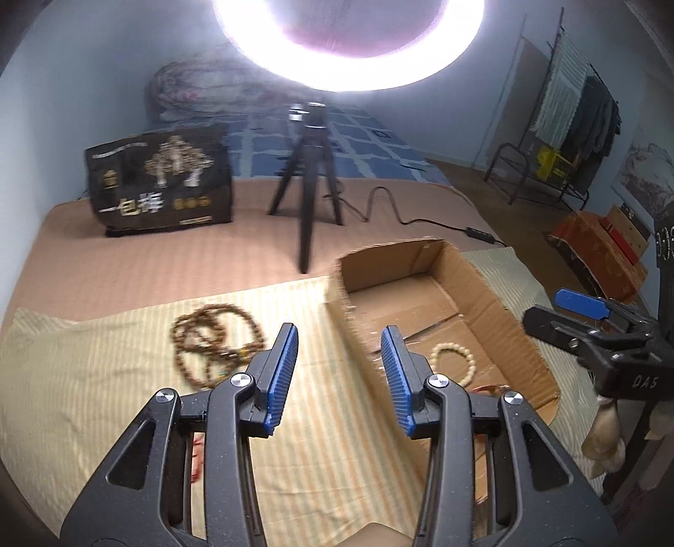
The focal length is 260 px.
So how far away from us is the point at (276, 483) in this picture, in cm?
Approx. 15.3 centimetres
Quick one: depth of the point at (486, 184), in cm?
Approx. 169.9 centimetres
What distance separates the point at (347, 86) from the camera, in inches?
Approx. 8.5 inches
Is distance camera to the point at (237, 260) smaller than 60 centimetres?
Yes
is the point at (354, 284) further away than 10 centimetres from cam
Yes
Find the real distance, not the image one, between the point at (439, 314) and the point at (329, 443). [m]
Approx. 0.198 metres
